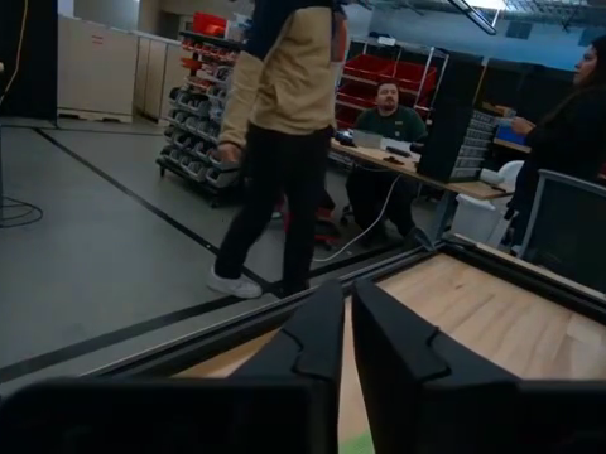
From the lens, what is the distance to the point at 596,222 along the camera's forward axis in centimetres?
142.7

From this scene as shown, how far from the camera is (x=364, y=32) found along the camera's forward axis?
18.063ft

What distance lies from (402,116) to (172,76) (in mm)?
3543

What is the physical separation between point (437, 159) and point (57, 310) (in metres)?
1.983

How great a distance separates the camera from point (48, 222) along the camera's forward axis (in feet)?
8.192

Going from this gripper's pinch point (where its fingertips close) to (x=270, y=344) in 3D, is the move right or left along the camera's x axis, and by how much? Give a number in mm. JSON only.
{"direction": "left", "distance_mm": 19}

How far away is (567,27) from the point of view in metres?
4.446

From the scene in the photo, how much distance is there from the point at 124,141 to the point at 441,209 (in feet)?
12.267

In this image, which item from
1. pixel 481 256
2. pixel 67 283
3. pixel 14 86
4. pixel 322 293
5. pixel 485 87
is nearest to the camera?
pixel 322 293

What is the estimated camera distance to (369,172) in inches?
114.39

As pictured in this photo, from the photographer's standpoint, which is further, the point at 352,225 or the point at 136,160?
the point at 136,160

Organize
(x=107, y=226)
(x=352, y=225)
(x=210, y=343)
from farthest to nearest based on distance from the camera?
(x=352, y=225), (x=107, y=226), (x=210, y=343)

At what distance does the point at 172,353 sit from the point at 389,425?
31.4 cm

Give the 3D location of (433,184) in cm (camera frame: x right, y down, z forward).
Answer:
(70.8, -22.8, 219.4)

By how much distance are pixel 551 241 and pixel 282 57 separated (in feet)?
4.378

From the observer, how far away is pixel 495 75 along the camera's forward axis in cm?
466.7

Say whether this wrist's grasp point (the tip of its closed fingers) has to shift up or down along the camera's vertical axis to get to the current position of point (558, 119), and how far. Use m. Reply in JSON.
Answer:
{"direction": "up", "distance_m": 0.513}

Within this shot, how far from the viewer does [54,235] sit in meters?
2.381

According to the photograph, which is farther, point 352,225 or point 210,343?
point 352,225

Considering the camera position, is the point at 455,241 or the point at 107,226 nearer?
the point at 455,241

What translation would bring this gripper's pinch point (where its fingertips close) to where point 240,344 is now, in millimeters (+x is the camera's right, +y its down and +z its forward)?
(-76, 98, 299)

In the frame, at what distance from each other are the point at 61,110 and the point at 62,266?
345.9 centimetres

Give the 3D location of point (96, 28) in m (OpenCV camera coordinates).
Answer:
(-2.357, -2.271, 4.735)

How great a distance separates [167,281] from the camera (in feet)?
7.202

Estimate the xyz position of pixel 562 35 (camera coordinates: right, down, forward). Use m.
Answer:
(2.915, -2.149, 4.471)

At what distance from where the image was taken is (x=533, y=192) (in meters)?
1.970

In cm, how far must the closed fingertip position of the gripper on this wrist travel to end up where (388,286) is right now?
52.6
